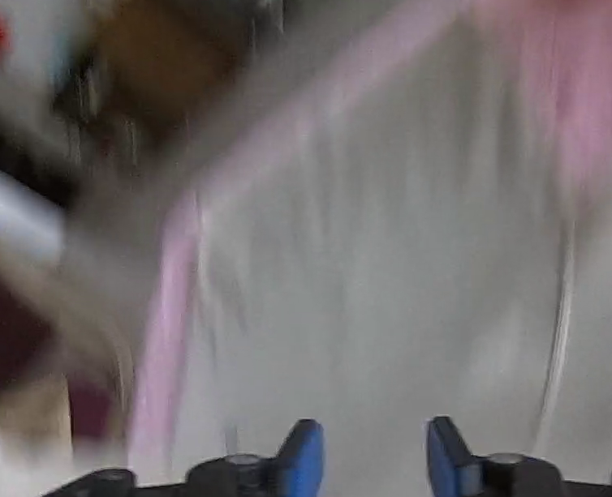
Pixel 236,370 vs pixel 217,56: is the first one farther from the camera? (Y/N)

N

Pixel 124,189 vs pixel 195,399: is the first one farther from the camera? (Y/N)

Y

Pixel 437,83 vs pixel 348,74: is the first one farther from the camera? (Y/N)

N

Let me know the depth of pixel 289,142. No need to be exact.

Roughly 649 millimetres from the viewpoint.

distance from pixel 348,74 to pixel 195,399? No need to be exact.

About 370 millimetres apart.

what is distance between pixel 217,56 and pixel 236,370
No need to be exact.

It's about 2117 millimetres.

